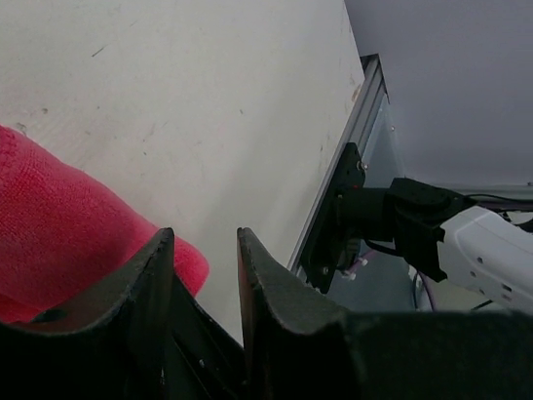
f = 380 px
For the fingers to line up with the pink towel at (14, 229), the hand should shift 6.4 cm left.
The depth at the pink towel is 12.7 cm.
